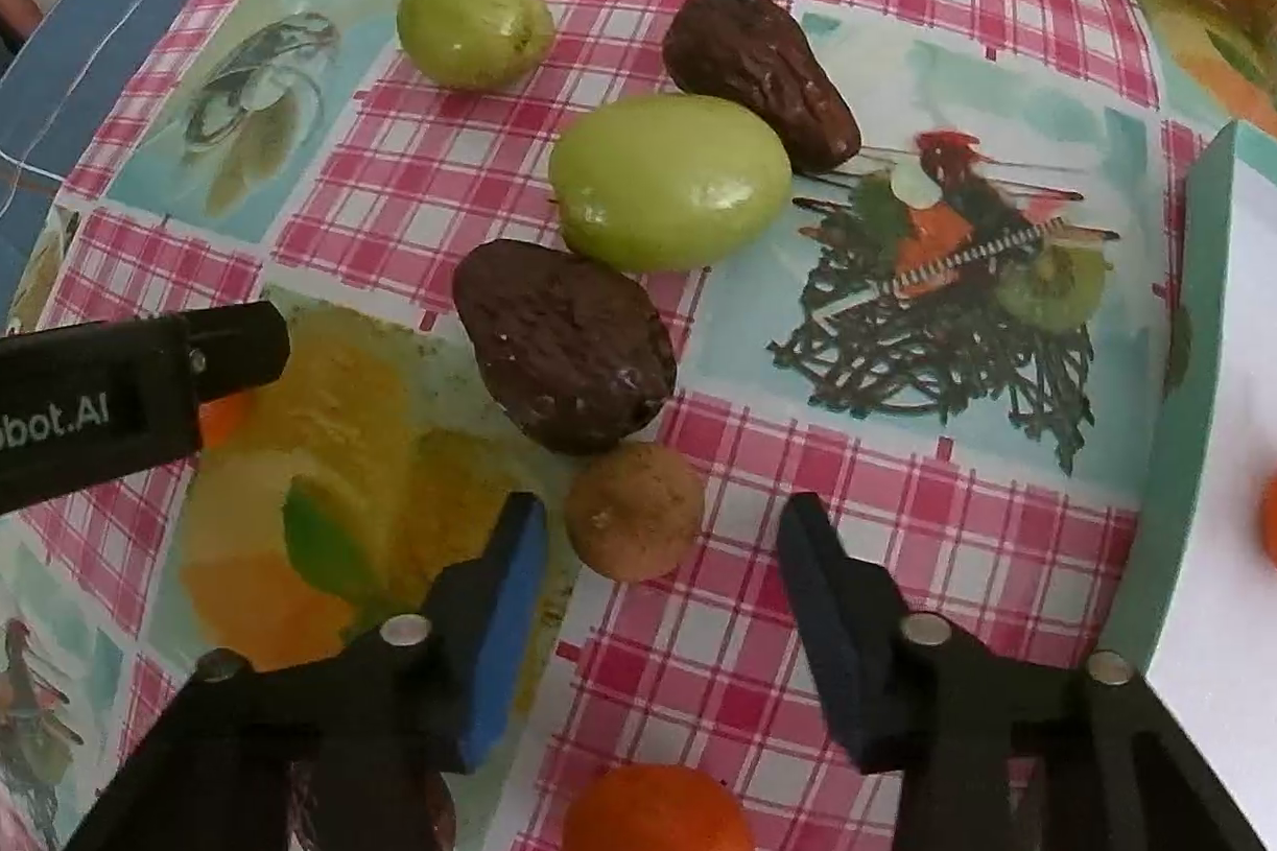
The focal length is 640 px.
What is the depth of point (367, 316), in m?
0.152
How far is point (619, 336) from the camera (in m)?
0.114
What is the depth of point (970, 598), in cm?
11.7
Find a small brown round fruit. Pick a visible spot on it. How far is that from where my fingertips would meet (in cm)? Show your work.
Where the fingertips would meet: at (662, 521), depth ≈ 12.9 cm
Small brown round fruit: at (635, 511), depth ≈ 11.0 cm
Forward = object depth - fingertip depth = 11.0 - 12.9 = -1.9 cm
Right of the fingertips ≈ -0.5 cm
Down from the fingertips ≈ -0.7 cm
Distance = √(forward² + right² + down²) = √((-1.9)² + (-0.5)² + (-0.7)²) = 2.1 cm
